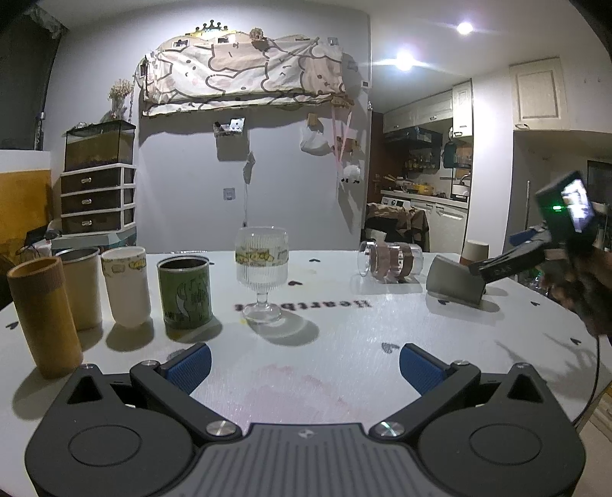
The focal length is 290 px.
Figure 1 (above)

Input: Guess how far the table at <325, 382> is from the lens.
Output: Approximately 0.269m.
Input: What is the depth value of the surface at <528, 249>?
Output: I'd estimate 0.238m.
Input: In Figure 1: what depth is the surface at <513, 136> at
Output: 1.300m, roughly.
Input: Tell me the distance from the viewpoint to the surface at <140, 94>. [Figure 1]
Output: Around 0.955m.
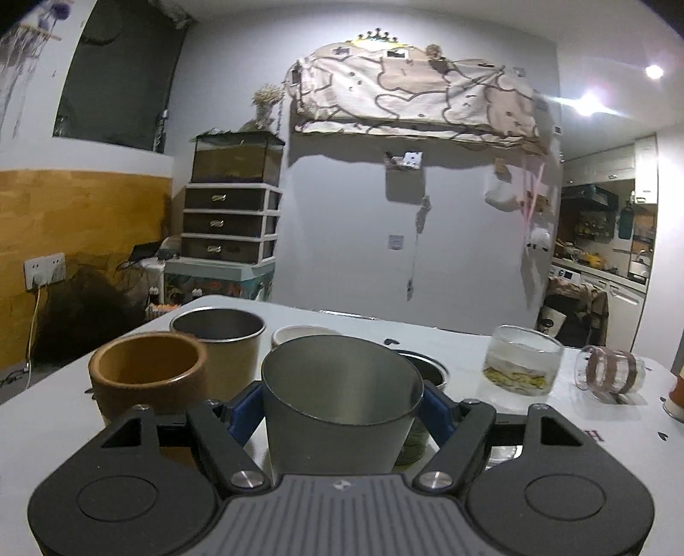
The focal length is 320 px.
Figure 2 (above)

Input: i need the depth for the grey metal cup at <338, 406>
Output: The camera is 0.177m from the grey metal cup at <338, 406>.
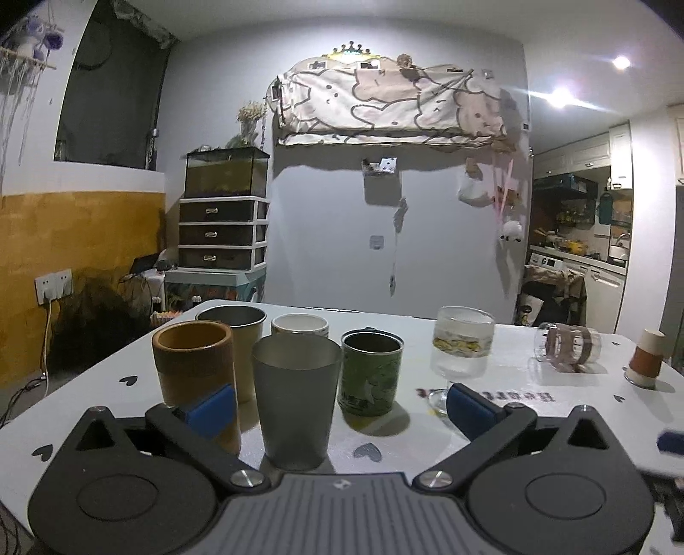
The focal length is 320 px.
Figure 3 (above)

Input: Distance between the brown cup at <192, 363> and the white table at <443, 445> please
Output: About 0.255m.
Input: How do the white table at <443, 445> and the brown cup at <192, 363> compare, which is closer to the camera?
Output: The brown cup is nearer.
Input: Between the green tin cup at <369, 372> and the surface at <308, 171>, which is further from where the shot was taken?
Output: It's the surface at <308, 171>.
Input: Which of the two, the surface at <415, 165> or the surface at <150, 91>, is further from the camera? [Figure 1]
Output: That would be the surface at <415, 165>.
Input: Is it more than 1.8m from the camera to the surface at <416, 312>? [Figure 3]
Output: No
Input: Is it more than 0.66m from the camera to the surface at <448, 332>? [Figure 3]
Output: No
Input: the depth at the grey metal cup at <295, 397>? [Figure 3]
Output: 0.233m from the camera.
